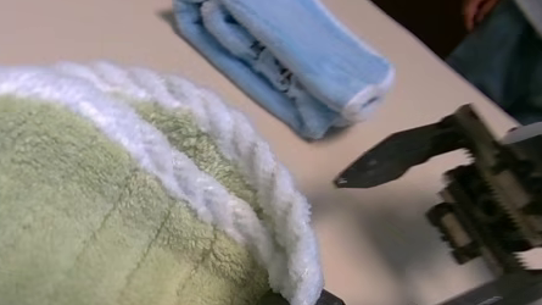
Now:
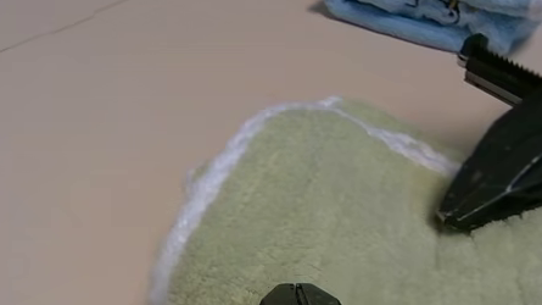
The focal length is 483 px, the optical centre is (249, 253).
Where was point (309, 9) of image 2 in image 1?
[159, 13]
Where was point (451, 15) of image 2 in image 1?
[282, 83]
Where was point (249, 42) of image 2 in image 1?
[71, 27]
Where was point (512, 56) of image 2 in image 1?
[324, 143]
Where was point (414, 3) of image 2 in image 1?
[255, 56]
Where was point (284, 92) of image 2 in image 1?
hidden
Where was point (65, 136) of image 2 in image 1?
out of view
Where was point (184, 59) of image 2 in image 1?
out of view
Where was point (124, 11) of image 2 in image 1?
out of view
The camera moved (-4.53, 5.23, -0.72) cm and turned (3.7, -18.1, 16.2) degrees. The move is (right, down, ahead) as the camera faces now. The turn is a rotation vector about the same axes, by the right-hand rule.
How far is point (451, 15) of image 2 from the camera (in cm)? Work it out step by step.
In image 1: (282, 83)
Lens distortion: small
With the camera's turn undone = (282, 83) rotated by (-3.7, 18.1, -16.2) degrees = (391, 84)
Shift in y = 84 − 15 = 69 px
Pixels from centre = 84 − 253 = -169 px
Depth = (focal length × move down − pixels from centre × move ahead) ÷ shift = (483 × 5.23 − (-169) × (-0.72)) ÷ 69 = (2526.09 − 121.68) ÷ 69 = 2404.41 ÷ 69 = 34.8 cm
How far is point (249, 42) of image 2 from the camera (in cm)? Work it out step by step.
In image 1: (71, 27)
Lens distortion: small
With the camera's turn undone = (71, 27) rotated by (-3.7, 18.1, -16.2) degrees = (186, 111)
Shift in y = 111 − 42 = 69 px
Pixels from centre = 111 − 253 = -142 px
Depth = (focal length × move down − pixels from centre × move ahead) ÷ shift = (483 × 5.23 − (-142) × (-0.72)) ÷ 69 = (2526.09 − 102.24) ÷ 69 = 2423.85 ÷ 69 = 35.1 cm
